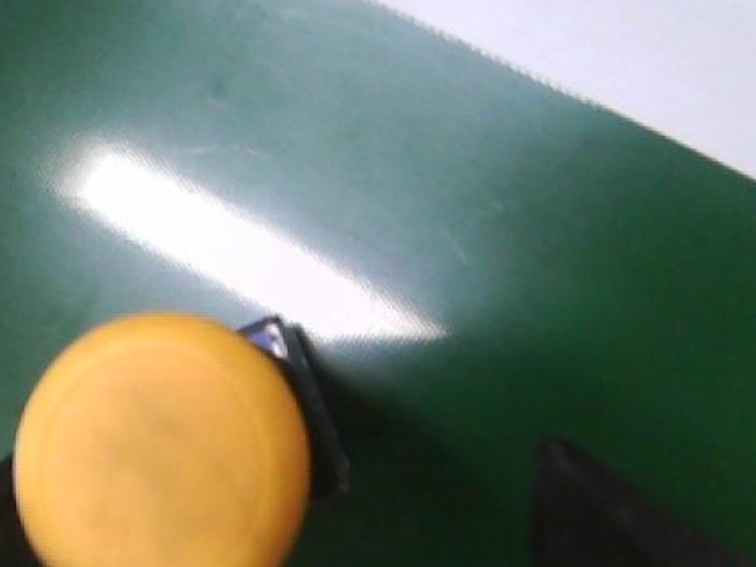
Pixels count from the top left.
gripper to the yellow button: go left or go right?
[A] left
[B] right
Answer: [A] left
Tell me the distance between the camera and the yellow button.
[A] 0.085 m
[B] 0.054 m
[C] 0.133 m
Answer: [A] 0.085 m
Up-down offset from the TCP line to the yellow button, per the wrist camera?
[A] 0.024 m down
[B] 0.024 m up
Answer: [B] 0.024 m up
